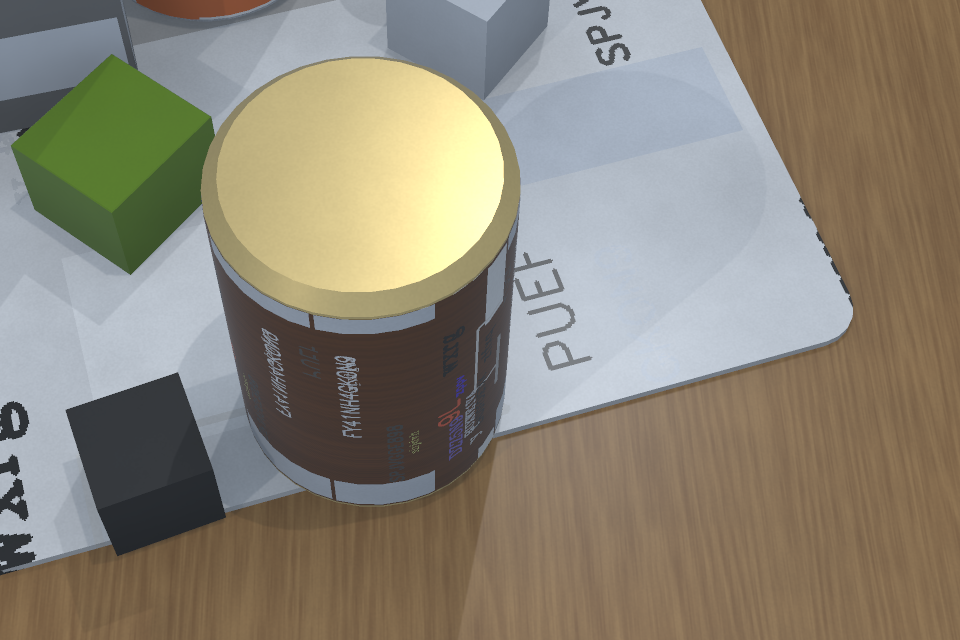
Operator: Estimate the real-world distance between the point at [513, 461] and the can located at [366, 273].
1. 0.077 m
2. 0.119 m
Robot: 2.
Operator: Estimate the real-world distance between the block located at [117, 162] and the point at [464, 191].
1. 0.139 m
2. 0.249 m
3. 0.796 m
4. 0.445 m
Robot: 1.
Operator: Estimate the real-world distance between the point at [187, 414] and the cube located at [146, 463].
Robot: 0.017 m.
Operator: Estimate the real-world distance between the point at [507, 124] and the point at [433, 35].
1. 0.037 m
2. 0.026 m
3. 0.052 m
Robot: 1.
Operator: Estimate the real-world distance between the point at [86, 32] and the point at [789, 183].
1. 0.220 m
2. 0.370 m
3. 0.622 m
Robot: 1.
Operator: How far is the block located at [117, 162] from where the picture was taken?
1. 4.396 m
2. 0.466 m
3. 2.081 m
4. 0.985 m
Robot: 2.
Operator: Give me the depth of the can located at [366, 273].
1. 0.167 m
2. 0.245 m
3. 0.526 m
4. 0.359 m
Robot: 4.
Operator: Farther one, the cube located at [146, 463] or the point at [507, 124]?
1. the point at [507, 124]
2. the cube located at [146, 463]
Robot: 1.
